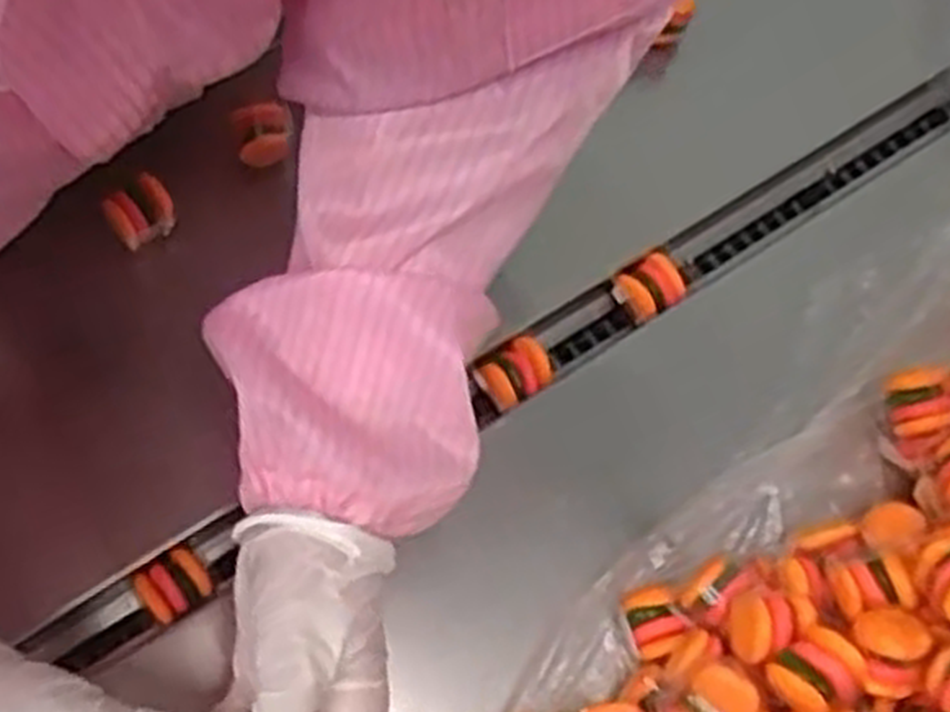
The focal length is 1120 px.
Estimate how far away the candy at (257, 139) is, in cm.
61.0
